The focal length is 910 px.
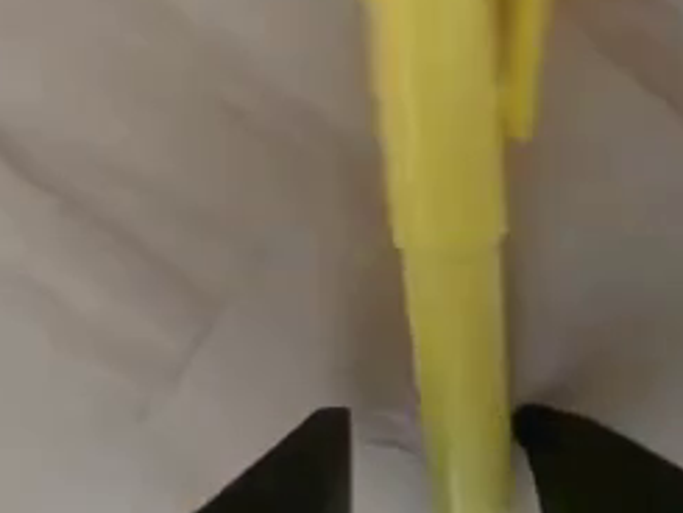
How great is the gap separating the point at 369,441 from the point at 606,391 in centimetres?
3.0

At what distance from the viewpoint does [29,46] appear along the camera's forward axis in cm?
9.5

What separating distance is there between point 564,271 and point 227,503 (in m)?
0.041

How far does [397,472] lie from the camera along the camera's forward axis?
0.366ft

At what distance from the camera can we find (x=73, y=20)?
9.4 centimetres

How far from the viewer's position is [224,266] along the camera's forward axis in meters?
0.104

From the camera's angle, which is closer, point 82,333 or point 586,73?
point 586,73

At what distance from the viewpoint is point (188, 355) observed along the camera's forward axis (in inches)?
4.27

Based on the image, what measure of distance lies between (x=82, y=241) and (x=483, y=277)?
0.153ft

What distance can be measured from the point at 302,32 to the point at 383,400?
0.045 meters

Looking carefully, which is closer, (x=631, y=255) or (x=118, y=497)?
(x=631, y=255)

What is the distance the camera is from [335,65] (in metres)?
0.095

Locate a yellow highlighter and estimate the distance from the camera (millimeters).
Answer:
(441, 199), 83 millimeters

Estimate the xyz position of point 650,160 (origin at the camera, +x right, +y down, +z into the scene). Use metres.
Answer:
(0.031, -0.009, 0.089)

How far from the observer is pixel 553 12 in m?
0.080

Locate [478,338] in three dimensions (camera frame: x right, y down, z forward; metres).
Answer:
(0.014, 0.008, 0.089)

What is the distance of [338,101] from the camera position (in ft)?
0.316

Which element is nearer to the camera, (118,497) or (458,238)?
(458,238)
